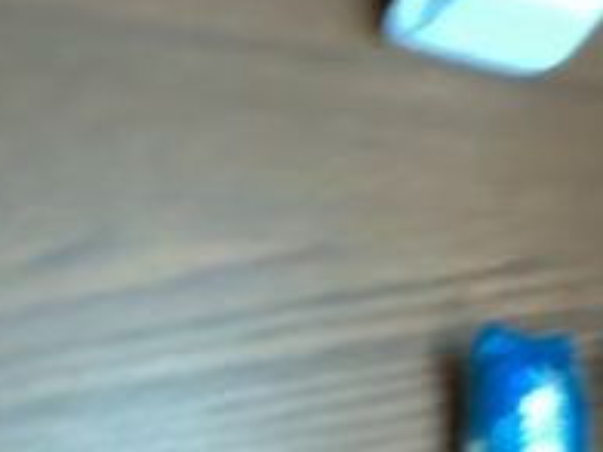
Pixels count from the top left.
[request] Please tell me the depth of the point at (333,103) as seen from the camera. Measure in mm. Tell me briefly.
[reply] The point at (333,103) sits 418 millimetres from the camera.
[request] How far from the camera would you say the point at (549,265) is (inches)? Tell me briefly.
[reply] The camera sees the point at (549,265) at a depth of 16.8 inches.
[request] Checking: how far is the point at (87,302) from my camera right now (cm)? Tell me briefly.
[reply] The point at (87,302) sits 34.8 centimetres from the camera.
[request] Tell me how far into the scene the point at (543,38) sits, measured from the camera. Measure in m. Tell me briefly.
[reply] The distance between the lens and the point at (543,38) is 0.431 metres.
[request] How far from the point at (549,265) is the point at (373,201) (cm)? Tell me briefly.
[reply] The point at (549,265) lies at a distance from the point at (373,201) of about 8.5 centimetres.
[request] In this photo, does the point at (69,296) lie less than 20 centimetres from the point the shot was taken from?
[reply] No.
